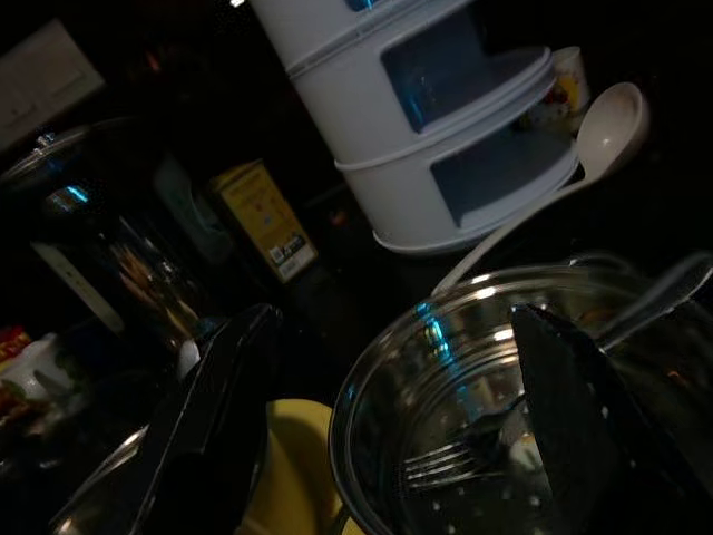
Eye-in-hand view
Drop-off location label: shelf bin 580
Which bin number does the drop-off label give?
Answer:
The drop-off label gives bin number 580.
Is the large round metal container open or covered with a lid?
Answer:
The large round metal container is open at the top.
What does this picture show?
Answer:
It shows a dim, tilted view from a gripper of a cluttered dark surface with a shiny round metal container holding utensils, a white tiered unit, a yellow box and a long-handled white spoon.
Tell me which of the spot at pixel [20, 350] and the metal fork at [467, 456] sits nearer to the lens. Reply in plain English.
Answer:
The metal fork at [467, 456], it seems.
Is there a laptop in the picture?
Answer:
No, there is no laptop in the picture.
